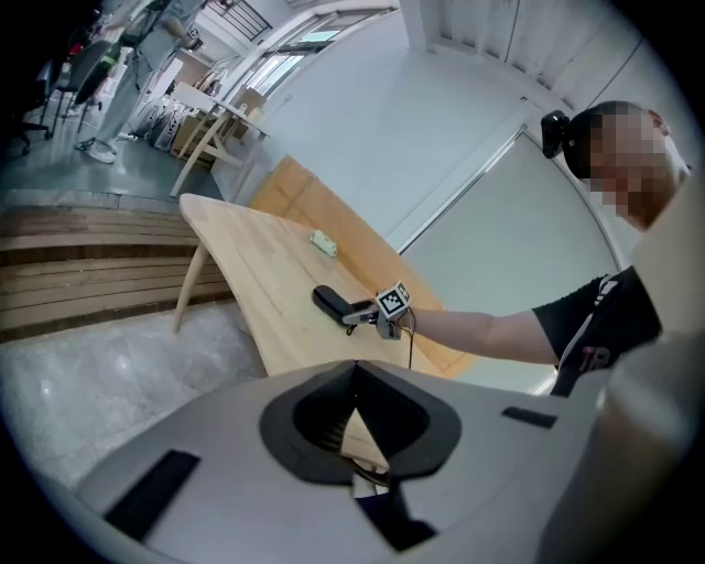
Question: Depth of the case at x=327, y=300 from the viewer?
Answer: 0.481 metres

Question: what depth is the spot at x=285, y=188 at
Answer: 1.090 metres

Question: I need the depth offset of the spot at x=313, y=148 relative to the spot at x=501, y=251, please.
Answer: 0.218 metres

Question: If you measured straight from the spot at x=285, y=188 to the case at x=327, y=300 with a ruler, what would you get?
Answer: 1.045 metres

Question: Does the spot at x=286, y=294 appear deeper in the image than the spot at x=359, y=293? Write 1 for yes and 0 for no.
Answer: 0

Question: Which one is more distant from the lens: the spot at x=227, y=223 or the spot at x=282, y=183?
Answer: the spot at x=282, y=183

